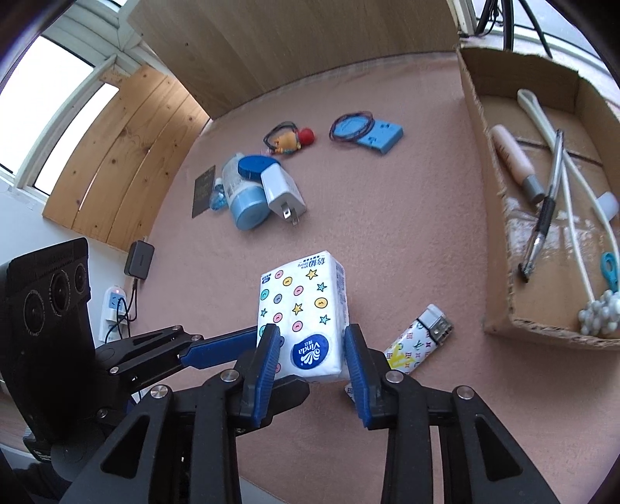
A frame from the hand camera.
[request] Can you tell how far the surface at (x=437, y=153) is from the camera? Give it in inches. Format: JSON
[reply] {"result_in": 6.7}
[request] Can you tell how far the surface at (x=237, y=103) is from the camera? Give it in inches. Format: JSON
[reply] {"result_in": 16.2}
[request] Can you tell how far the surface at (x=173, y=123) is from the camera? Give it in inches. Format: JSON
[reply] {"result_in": 16.6}
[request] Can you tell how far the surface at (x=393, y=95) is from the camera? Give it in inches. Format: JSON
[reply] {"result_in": 8.5}
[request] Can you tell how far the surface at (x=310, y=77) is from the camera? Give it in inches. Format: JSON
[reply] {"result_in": 12.7}
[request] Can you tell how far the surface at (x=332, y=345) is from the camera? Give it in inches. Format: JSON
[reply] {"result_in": 4.4}
